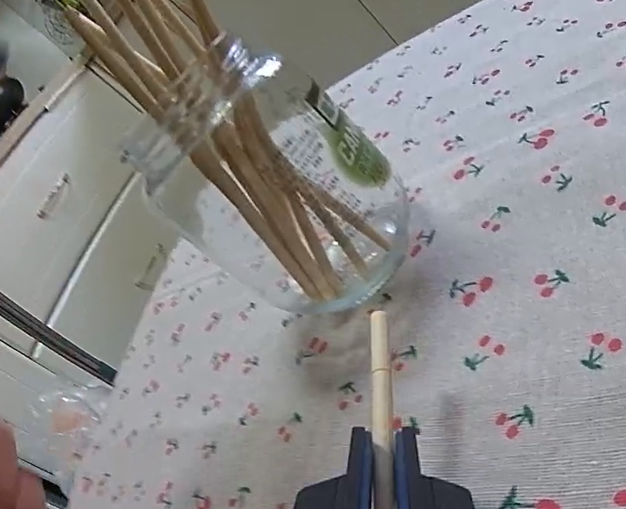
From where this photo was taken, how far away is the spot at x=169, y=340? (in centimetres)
35.1 centimetres or so.

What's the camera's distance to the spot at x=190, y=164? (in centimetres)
Maybe 17.3 centimetres.

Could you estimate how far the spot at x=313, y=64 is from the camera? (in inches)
Close to 45.9 inches.

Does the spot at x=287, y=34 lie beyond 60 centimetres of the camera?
yep

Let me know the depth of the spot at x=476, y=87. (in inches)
Close to 10.4 inches.

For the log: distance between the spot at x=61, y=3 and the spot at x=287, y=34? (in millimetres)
About 1133 millimetres apart.

